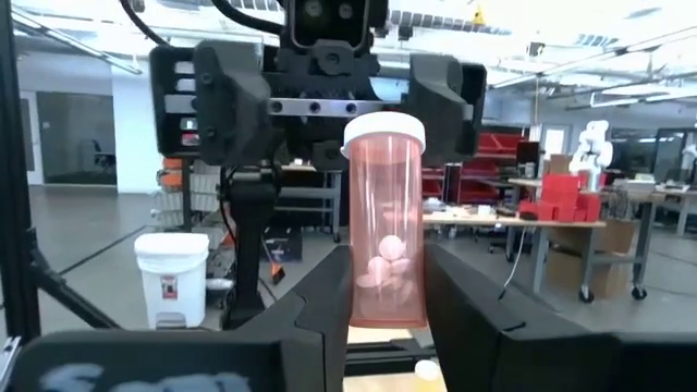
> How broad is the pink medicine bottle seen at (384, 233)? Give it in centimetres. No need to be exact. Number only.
2
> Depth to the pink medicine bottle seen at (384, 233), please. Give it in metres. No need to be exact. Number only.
0.10
